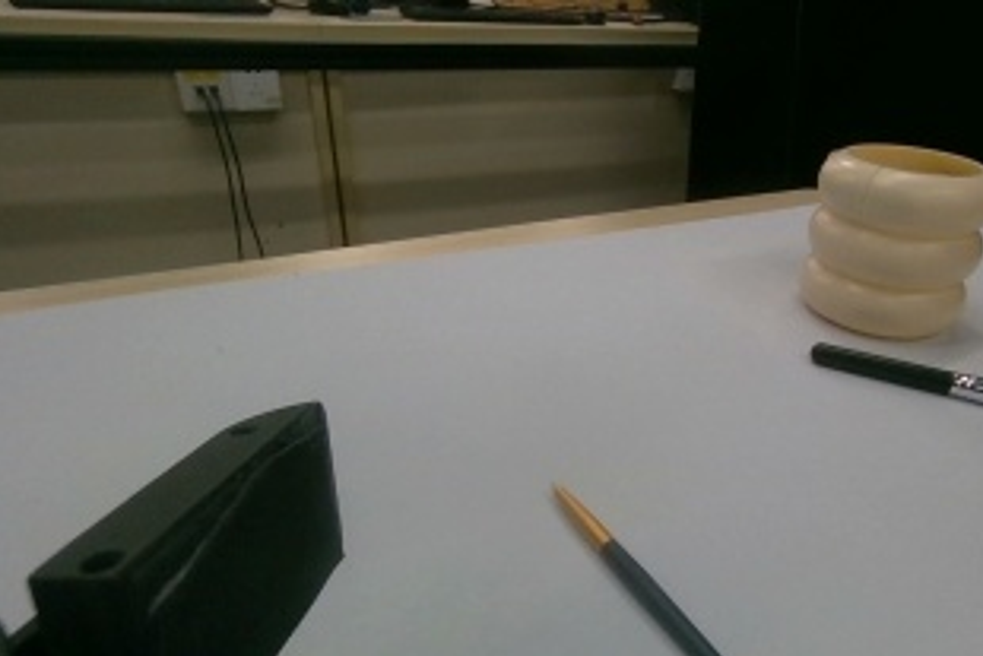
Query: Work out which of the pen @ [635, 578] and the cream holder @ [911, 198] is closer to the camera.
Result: pen
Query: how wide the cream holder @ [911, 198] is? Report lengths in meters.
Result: 0.099
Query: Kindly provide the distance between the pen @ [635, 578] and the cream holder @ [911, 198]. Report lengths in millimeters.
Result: 268
